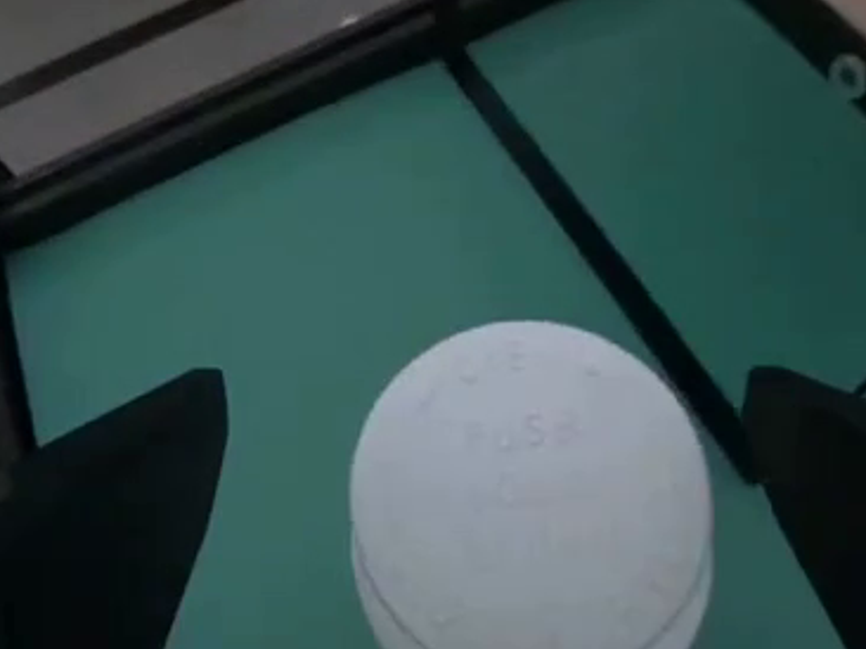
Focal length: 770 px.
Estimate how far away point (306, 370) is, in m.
0.26
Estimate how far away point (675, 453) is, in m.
0.10
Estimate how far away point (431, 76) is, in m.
0.32
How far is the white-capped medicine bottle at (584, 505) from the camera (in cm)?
10.4
